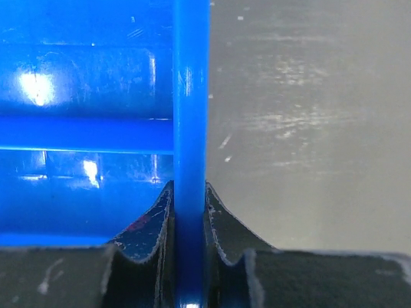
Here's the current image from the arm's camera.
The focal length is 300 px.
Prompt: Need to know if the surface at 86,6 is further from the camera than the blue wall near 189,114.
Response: yes

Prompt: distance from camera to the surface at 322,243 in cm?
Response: roughly 20.5 centimetres

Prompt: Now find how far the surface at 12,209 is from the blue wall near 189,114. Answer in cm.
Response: roughly 16.4 centimetres

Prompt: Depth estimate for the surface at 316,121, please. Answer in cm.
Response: roughly 18.0 centimetres

